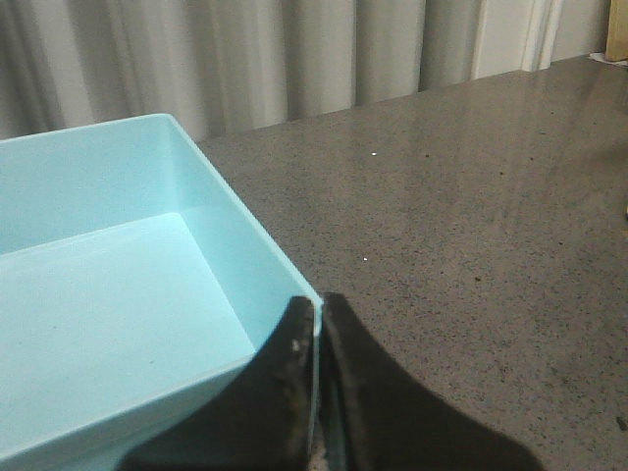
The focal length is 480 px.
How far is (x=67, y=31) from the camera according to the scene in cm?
51.7

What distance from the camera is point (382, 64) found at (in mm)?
786

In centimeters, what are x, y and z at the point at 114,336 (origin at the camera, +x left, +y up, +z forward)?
(13.8, -8.3, 33.6)

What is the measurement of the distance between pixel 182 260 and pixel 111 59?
0.312 m

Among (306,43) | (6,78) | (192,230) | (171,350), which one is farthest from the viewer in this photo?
(306,43)

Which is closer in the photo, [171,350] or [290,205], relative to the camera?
[171,350]

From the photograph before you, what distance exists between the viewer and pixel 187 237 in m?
0.429

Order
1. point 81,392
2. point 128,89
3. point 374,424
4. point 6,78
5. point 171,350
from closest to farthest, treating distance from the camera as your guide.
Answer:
point 374,424, point 81,392, point 171,350, point 6,78, point 128,89

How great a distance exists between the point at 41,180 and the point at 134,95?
0.838ft

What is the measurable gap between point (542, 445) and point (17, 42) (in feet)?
1.974

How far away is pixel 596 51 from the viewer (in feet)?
3.254

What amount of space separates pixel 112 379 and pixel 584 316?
330 mm

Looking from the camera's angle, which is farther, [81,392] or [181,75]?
[181,75]

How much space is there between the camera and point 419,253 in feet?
1.391

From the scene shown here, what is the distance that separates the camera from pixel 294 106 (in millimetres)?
729

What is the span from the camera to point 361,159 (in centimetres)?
58.9

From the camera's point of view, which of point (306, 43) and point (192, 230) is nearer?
point (192, 230)

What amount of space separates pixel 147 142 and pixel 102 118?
0.212m

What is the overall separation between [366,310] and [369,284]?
1.23 inches

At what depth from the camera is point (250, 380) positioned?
0.244 feet

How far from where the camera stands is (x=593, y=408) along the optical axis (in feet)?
0.955

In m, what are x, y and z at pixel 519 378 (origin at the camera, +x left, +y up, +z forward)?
(-0.131, -0.104, 0.311)

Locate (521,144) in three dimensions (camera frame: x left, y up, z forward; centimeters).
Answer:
(-26.4, 9.1, 62.2)
